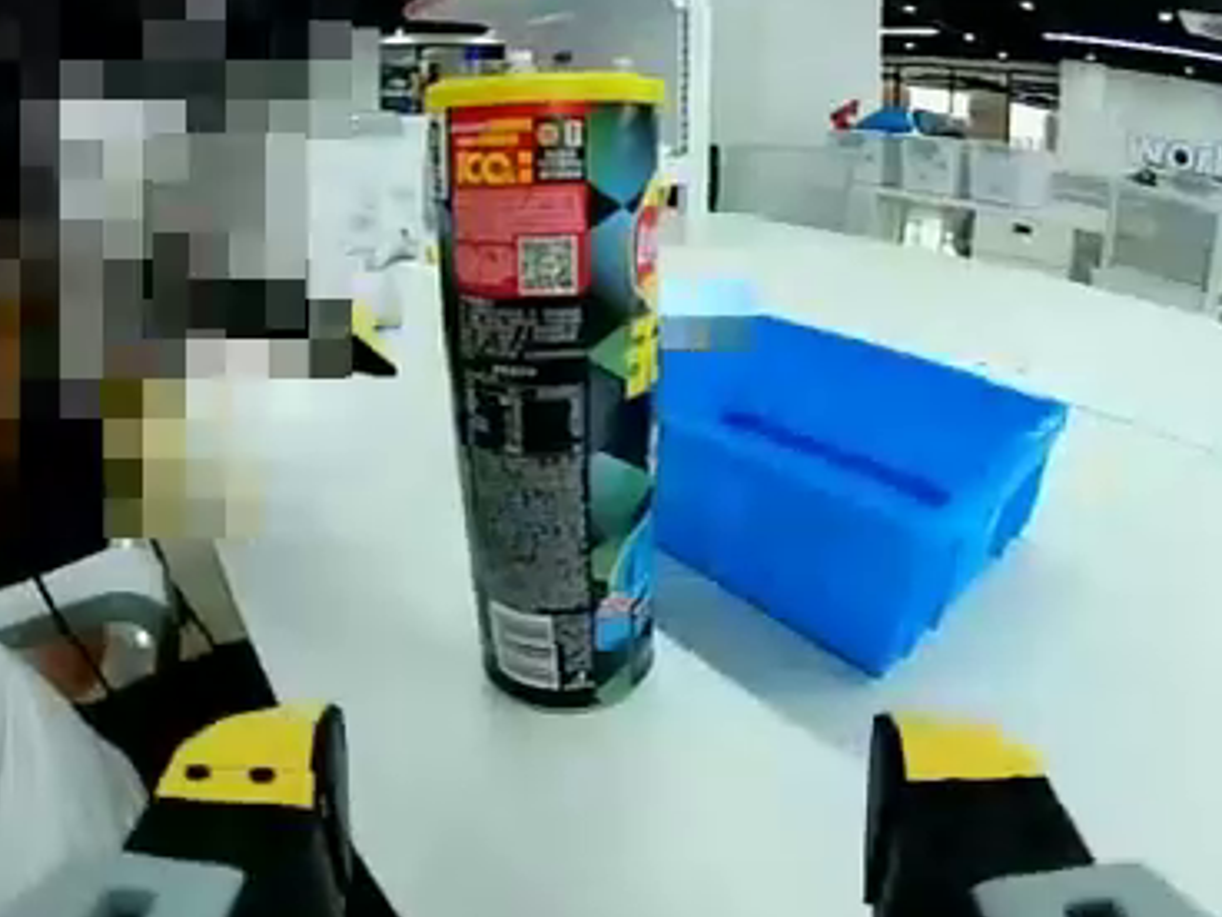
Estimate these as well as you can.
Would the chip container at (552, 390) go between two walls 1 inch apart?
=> No
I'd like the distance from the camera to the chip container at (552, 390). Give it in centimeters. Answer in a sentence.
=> The chip container at (552, 390) is at a depth of 18.8 centimeters.
